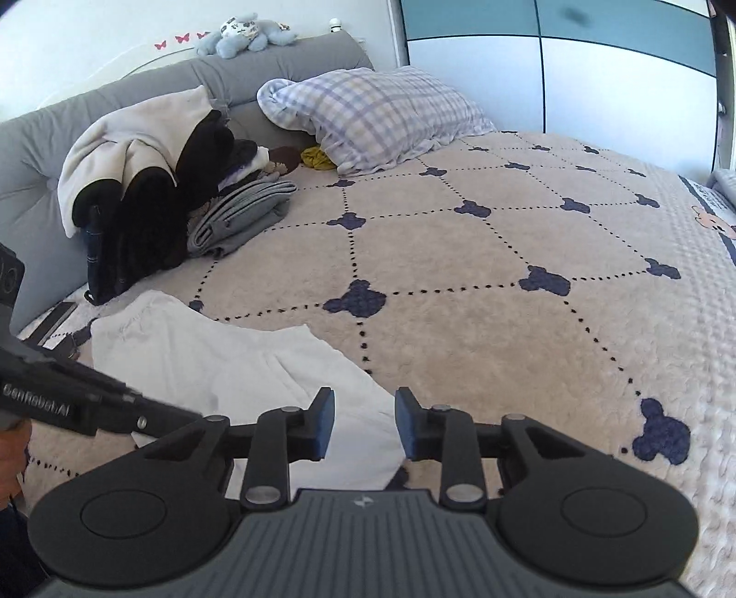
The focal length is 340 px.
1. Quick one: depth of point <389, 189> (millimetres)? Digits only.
646
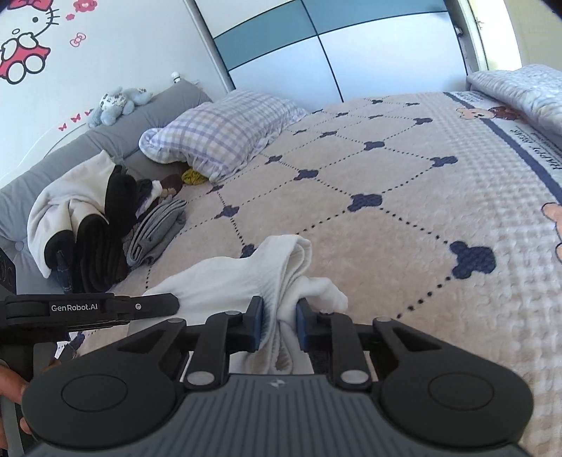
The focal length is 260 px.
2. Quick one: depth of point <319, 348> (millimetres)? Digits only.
91
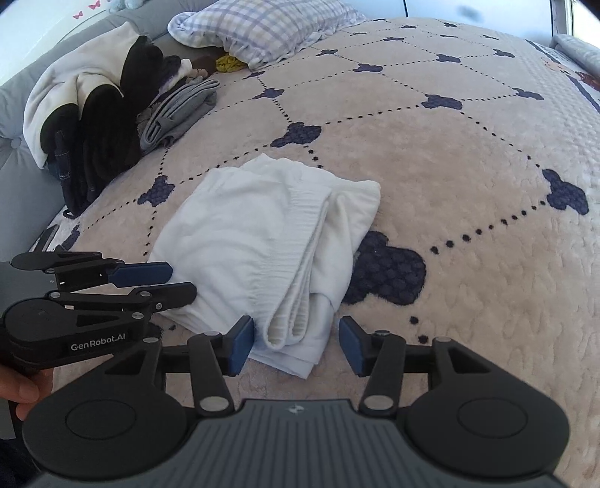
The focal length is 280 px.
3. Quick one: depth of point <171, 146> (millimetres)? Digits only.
435
